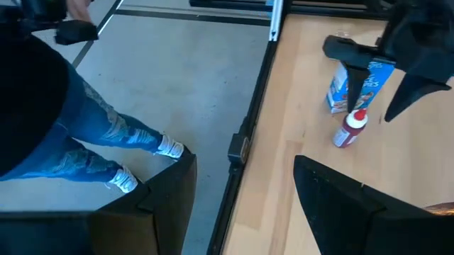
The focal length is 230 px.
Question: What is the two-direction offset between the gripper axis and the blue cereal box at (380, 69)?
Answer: 24.0 cm right / 1.1 cm up

